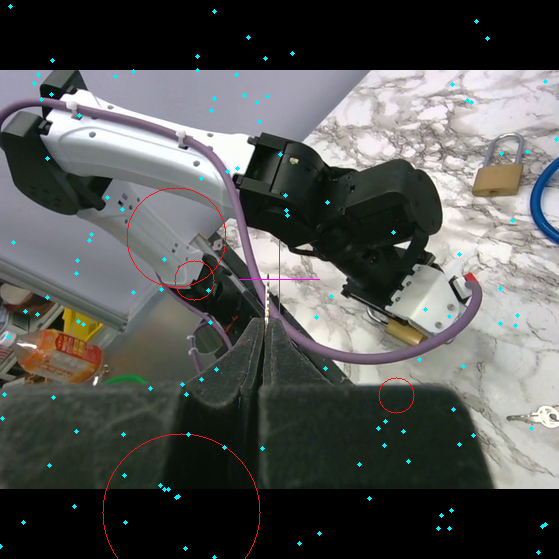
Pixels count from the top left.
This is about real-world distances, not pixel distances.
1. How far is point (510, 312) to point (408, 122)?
433 mm
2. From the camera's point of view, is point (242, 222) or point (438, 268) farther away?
Point (438, 268)
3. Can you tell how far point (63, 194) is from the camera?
344 mm
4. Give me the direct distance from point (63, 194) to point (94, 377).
595 mm
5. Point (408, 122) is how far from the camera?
664 mm
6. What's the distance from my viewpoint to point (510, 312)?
405 mm
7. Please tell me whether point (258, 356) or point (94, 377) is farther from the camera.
Point (94, 377)
